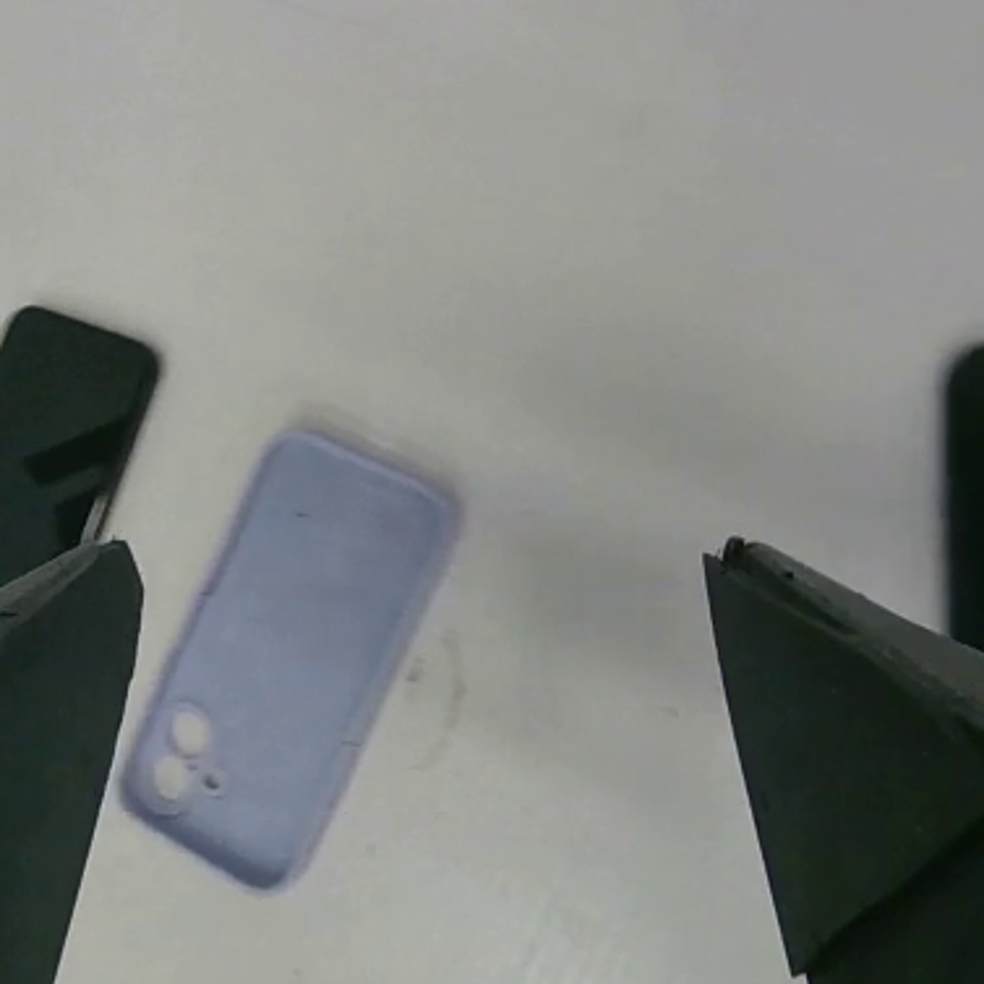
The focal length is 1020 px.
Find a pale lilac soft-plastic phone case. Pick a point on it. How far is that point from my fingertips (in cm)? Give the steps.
Where the fingertips would meet: pixel (421, 564), depth ~ 14.9 cm
Pale lilac soft-plastic phone case: pixel (280, 672), depth ~ 35.6 cm
Ahead = object depth - fingertip depth = 35.6 - 14.9 = 20.7 cm
Right of the fingertips ~ -5.2 cm
Down from the fingertips ~ 6.2 cm
Straight-line distance = sqrt(ahead**2 + right**2 + down**2) = sqrt(20.7**2 + (-5.2)**2 + 6.2**2) = 22.2 cm
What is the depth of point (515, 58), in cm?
36.9
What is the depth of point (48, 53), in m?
0.424
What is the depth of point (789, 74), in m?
0.343
